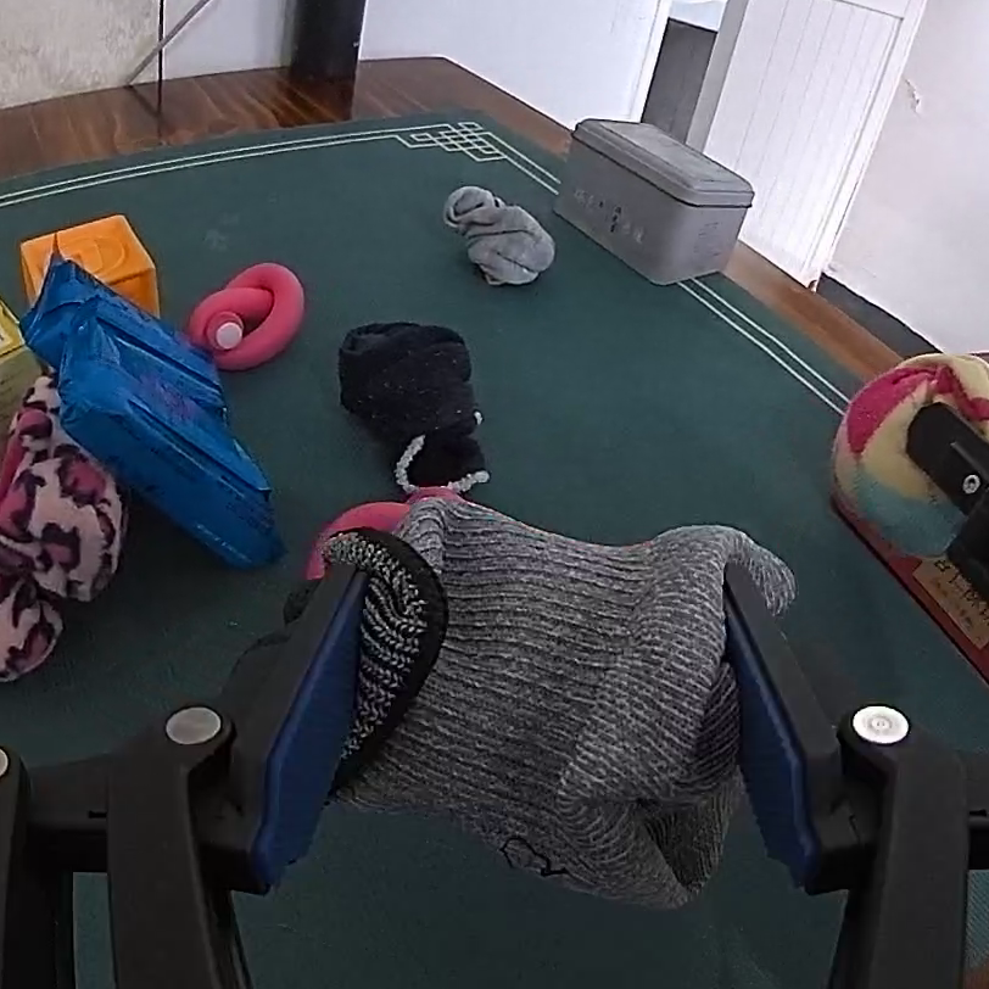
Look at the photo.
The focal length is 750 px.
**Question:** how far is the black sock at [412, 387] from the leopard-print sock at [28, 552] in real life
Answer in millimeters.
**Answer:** 155 mm or so.

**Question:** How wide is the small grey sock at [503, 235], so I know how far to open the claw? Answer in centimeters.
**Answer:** Something like 4.1 cm.

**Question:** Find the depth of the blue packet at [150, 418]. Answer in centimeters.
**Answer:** Looks like 19.7 cm.

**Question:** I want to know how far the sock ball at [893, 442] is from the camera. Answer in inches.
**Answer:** I'd say 7.9 in.

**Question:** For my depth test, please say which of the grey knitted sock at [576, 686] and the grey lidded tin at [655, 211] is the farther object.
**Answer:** The grey lidded tin, I'd say.

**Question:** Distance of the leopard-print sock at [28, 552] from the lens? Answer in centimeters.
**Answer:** Its depth is about 17.2 cm.

